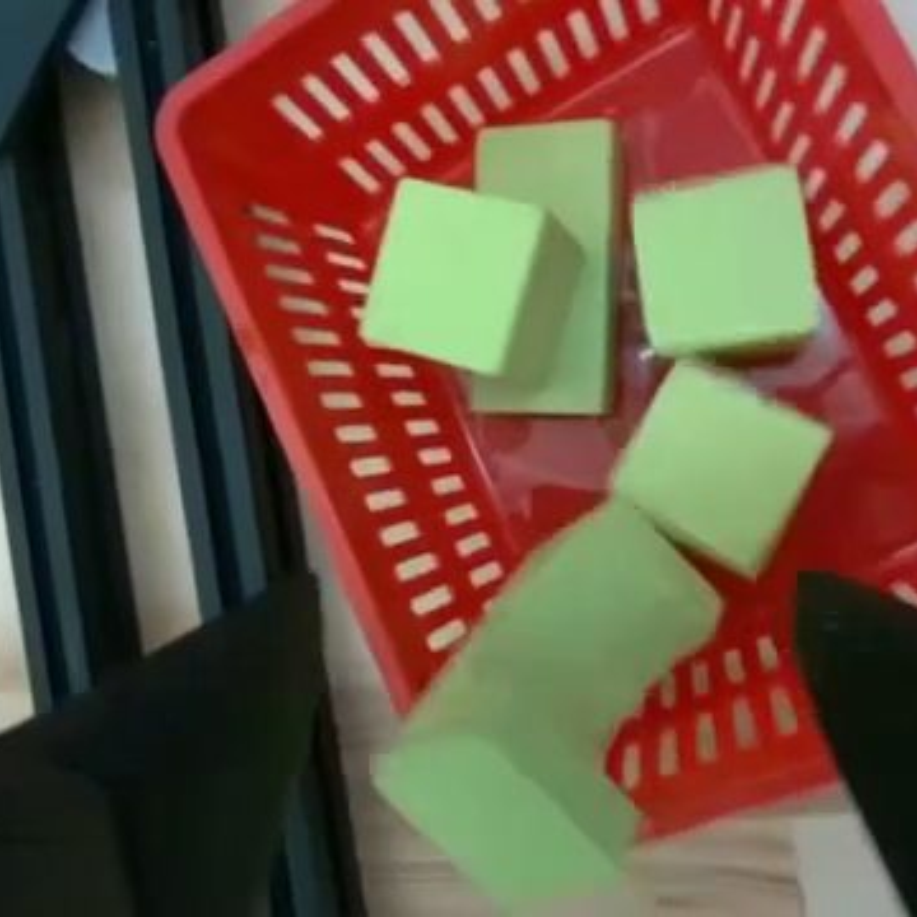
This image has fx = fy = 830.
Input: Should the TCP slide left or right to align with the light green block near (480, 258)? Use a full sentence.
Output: For alignment with the light green block near (480, 258), the direction of travel is left.
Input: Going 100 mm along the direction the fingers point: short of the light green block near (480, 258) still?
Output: nope
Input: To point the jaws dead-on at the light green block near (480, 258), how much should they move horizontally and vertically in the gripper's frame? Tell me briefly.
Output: You'd move 10 mm left and 41 mm up.
